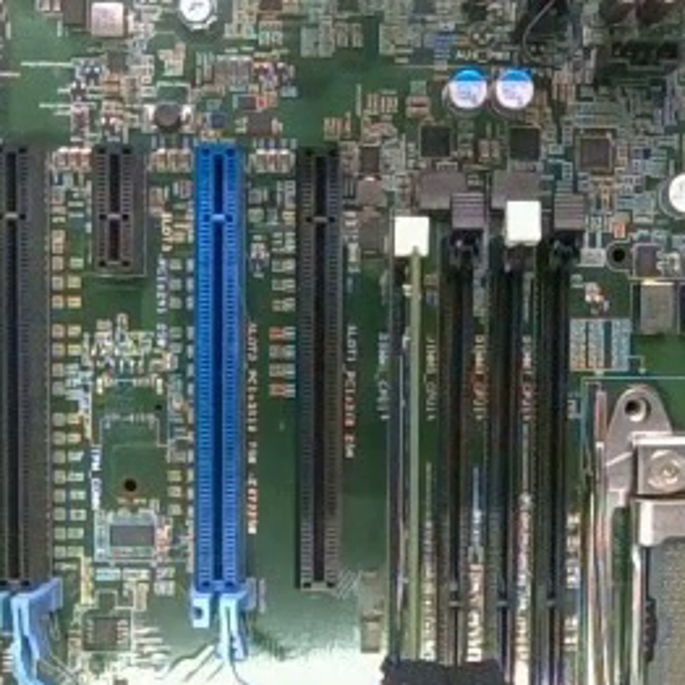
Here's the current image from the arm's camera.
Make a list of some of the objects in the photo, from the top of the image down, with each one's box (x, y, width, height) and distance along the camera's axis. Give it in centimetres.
1. black PCIe slot: [92, 141, 57, 136], 20.4 cm
2. blue PCIe slot: [191, 144, 57, 502], 21.1 cm
3. black PCIe slot: [295, 146, 50, 442], 21.1 cm
4. black PCIe slot: [434, 225, 47, 439], 20.4 cm
5. black PCIe slot: [484, 238, 44, 444], 21.7 cm

